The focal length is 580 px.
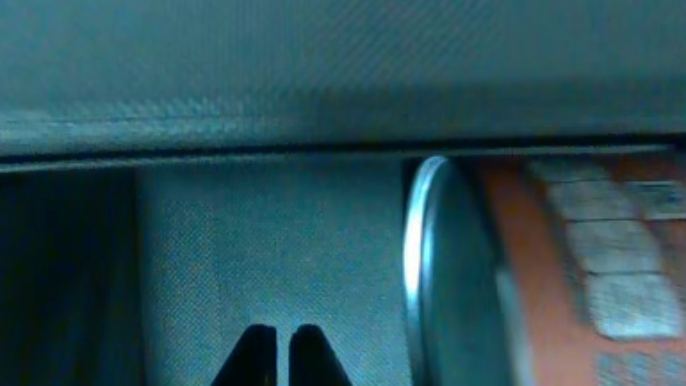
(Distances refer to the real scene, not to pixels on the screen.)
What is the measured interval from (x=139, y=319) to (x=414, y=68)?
105mm

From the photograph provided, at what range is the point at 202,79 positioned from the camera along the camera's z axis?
0.06m

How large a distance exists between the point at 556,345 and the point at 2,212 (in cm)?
7.4

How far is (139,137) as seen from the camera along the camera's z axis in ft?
0.19

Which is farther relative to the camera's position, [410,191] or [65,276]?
[410,191]

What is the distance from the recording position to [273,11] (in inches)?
2.43

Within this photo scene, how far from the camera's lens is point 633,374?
0.266ft

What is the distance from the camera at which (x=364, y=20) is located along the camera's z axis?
2.46 inches

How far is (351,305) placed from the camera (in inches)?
5.69

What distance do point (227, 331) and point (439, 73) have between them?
10.0 cm

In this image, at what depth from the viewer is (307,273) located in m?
0.14

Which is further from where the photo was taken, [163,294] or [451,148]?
[163,294]

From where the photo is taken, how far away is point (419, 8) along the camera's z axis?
63 millimetres

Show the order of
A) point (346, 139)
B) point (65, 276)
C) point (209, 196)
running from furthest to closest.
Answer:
point (209, 196)
point (65, 276)
point (346, 139)

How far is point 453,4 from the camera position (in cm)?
6.4

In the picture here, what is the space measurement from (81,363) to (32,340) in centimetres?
2.2

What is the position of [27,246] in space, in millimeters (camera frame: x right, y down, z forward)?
(-45, 8, 79)

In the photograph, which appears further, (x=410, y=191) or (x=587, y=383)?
(x=410, y=191)

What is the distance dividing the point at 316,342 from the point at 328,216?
58mm

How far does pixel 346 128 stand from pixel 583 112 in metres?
0.03

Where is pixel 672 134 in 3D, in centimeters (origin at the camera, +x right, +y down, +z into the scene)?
(3.5, -0.6, 6.6)

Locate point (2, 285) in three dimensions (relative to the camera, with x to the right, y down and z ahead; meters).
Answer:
(-0.044, 0.012, 0.071)

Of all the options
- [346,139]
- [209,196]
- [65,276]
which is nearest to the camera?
[346,139]
